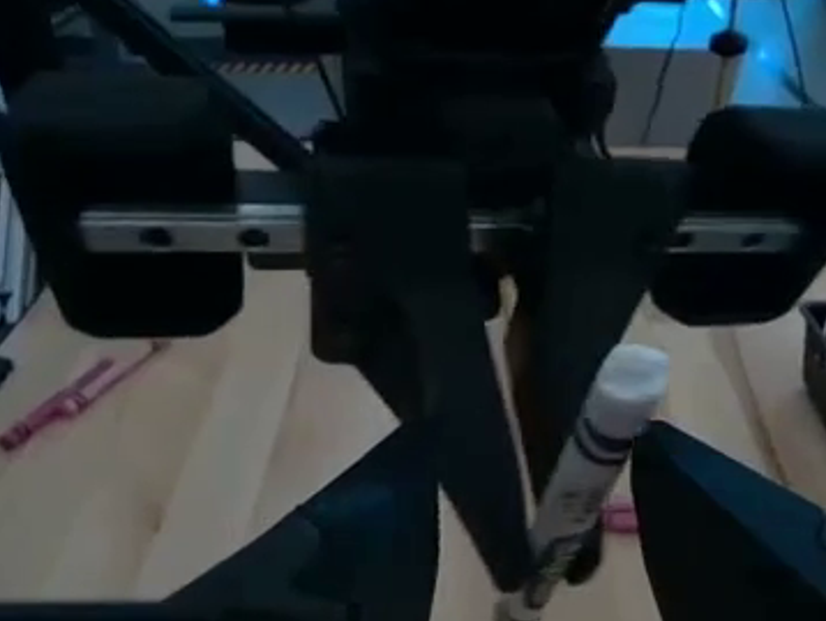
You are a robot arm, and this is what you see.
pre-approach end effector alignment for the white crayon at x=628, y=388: 0.009 m to the right / 0.016 m up
